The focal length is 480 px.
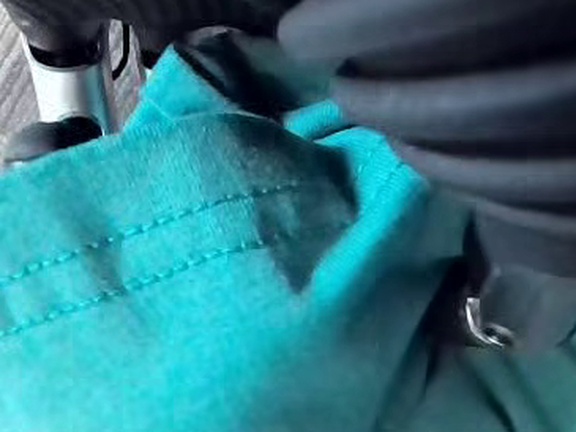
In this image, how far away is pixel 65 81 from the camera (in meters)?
0.125

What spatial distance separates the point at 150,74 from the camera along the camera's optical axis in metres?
0.107

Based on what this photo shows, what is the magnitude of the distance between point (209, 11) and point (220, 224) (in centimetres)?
3.8

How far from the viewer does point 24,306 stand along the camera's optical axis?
0.222ft

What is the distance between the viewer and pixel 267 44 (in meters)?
0.094

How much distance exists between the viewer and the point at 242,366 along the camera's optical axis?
72mm

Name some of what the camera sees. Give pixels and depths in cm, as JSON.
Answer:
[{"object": "teal cloth", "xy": [166, 346], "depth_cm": 7.1}]

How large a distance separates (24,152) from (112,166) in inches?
3.93

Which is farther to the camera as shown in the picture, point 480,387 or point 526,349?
point 480,387

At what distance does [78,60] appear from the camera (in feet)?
0.391

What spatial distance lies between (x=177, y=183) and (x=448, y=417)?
0.265ft

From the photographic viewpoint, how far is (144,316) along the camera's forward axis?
0.070 m

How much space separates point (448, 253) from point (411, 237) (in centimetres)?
1.2

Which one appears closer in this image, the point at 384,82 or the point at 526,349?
the point at 384,82

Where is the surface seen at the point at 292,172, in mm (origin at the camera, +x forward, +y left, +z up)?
(70, -1, 6)

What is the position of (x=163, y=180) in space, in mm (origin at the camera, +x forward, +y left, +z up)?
(67, 17, 5)

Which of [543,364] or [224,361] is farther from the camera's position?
[543,364]

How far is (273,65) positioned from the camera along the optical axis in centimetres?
9.7
